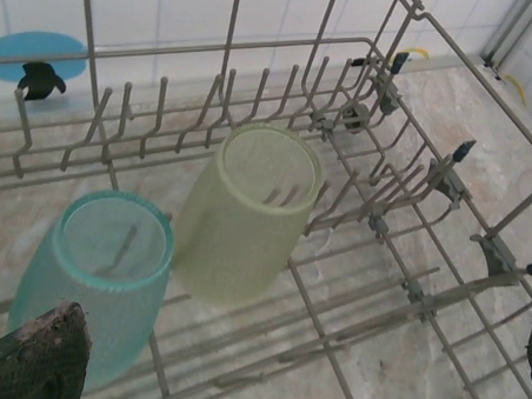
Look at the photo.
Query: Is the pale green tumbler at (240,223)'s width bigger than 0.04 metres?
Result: yes
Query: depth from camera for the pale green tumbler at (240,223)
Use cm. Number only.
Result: 23.7
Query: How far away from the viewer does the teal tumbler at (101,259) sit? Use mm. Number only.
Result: 205
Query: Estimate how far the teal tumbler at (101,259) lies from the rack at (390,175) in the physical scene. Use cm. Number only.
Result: 29.5
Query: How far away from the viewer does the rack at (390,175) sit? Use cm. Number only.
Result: 44.1
